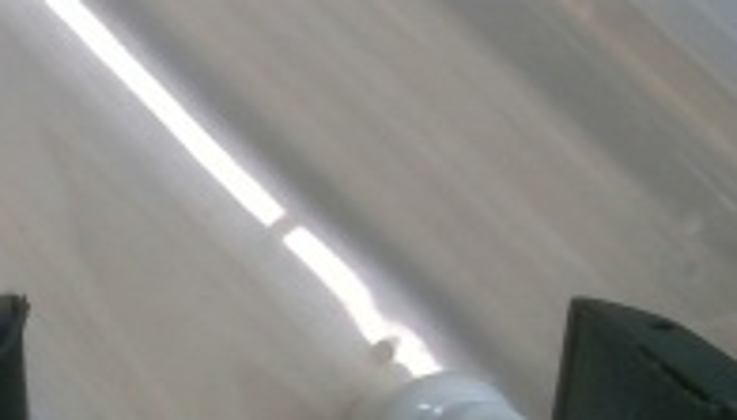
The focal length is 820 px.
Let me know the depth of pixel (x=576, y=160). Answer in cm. 25.0 centimetres
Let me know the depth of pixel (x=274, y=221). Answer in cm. 22.9 centimetres
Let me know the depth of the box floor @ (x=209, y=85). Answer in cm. 23.6 centimetres
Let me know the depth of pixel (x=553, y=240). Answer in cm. 24.3 centimetres
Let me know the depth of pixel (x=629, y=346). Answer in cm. 9.4 centimetres
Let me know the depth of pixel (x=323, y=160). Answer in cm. 23.6 centimetres
